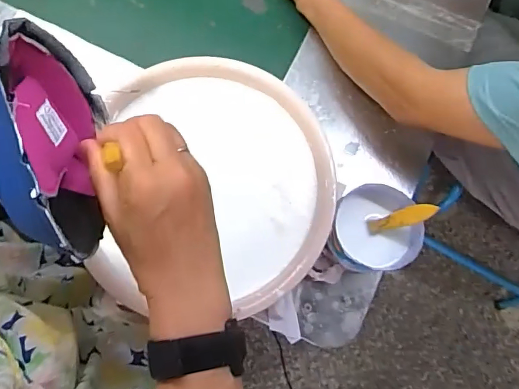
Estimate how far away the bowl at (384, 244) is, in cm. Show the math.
Endpoints: (328, 239), (424, 239)
Physical size ≈ 12.0 cm
Apparent size = 424 − 328 = 96 px
Focal length ≈ 450 px
Depth = focal length × physical size ÷ apparent size = 450 × 12.0 ÷ 96 = 56.2 cm
